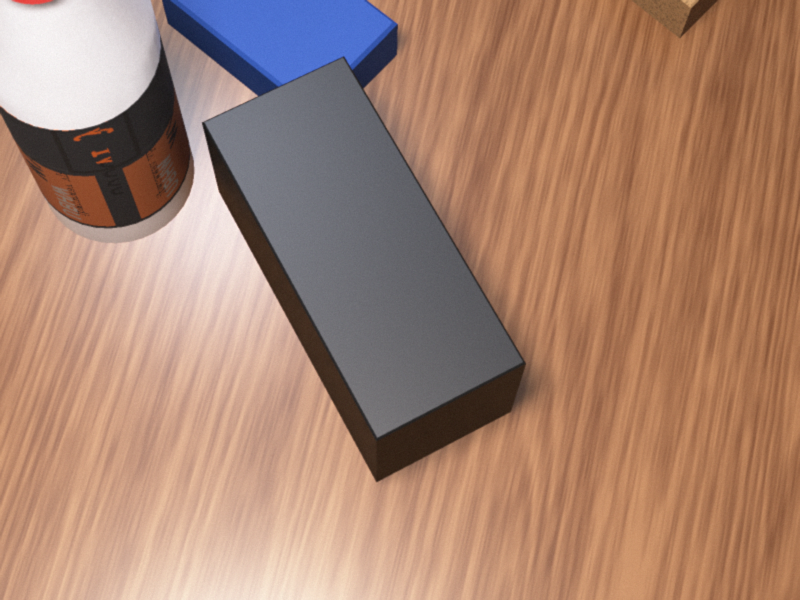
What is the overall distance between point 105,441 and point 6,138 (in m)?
0.131

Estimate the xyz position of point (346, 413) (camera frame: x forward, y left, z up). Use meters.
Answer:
(0.527, 0.019, -0.040)

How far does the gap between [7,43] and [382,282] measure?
14.3 cm

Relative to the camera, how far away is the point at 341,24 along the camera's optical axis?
575mm

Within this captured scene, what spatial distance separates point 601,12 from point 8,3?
0.855 feet

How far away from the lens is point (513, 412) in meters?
0.552

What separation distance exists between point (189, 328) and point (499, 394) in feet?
0.407

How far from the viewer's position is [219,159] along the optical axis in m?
0.525

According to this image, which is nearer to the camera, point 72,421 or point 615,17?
point 72,421

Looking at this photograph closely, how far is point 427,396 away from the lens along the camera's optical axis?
0.490 meters

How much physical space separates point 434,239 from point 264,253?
0.211ft

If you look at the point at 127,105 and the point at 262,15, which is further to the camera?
the point at 262,15

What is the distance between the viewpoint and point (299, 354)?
558 mm

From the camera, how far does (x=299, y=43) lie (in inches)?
22.52

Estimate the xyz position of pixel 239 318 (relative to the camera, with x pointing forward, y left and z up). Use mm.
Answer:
(563, 60, -7)

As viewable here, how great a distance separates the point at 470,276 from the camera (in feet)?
1.654

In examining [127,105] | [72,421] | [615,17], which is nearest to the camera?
[127,105]

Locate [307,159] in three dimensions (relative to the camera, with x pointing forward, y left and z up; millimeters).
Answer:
(518, 32, 49)

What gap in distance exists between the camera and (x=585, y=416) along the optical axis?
1.810 feet

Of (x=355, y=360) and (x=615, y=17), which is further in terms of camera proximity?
(x=615, y=17)

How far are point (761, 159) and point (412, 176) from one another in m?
0.156

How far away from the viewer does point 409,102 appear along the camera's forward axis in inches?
23.40

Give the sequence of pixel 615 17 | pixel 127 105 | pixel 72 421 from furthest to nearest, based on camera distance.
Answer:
pixel 615 17
pixel 72 421
pixel 127 105
